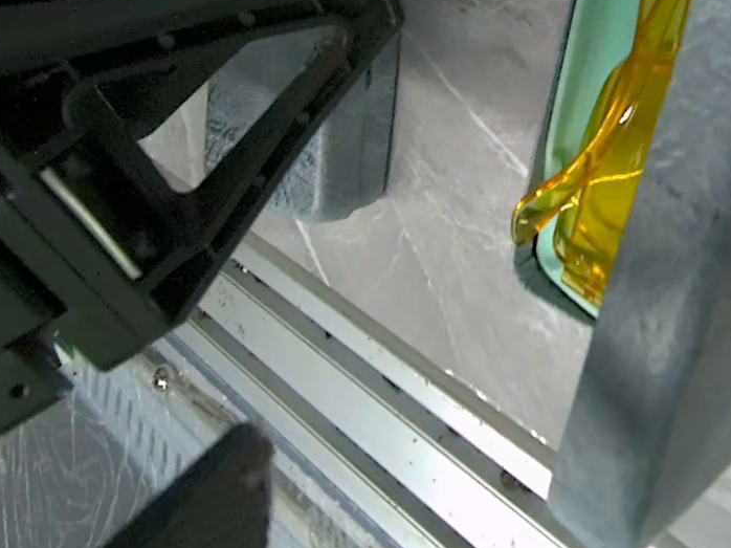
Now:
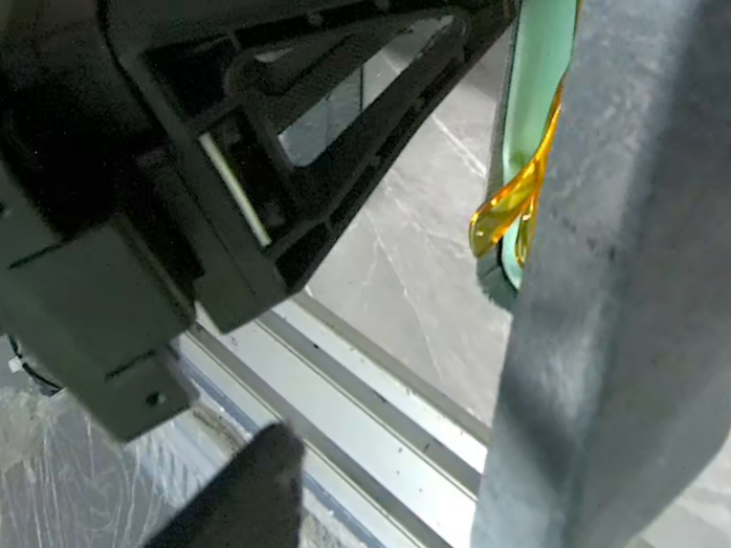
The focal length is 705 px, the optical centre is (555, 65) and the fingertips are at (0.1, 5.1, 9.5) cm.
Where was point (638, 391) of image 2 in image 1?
[717, 354]
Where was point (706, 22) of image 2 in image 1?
out of view
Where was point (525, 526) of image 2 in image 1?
[609, 475]
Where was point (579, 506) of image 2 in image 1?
[662, 458]
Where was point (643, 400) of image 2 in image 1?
[719, 364]
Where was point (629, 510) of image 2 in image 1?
[695, 472]
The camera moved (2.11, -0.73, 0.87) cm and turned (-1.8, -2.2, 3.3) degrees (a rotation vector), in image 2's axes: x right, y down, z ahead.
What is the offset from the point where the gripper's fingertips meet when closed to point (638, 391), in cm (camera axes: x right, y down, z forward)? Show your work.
Same point in image 1: (717, 354)
Lens distortion: small
With the camera's turn undone = (717, 354) rotated by (1.8, 2.2, -3.3) degrees = (759, 321)
Disparity in x = 759 - 638 = 121 px
Pixels from centre = 759 - 555 = 204 px
Depth = (focal length × move right - pixels from centre × move ahead) / disparity = (705 × 2.11 - 204 × 0.87) / 121 = (1487.55 - 177.48) / 121 = 1310.07 / 121 = 10.8 cm
Right of the camera ≈ 1.3 cm
Down from the camera ≈ 4.7 cm
Offset = (right, down, depth) - fingertips = (1.3, 4.7, 10.8) - (0.1, 5.1, 9.5) = (1.2, -0.4, 1.3) cm
Between the fingers? maybe
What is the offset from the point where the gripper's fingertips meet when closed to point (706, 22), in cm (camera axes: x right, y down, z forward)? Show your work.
Same point in image 1: out of view, so can't triangulate
Estimated depth ≈ 9.0 cm
Right of the camera = (x - centre x) × depth / focal length = (706 - 555) × 9.0 / 705 = 1.9 cm
Down from the camera = (y - centre y) × depth / focal length = (22 - 65) × 9.0 / 705 = -0.5 cm
Offset = (right, down, depth) - fingertips = (1.9, -0.5, 9.0) - (0.1, 5.1, 9.5) = (1.8, -5.6, -0.5) cm
Between the fingers? no
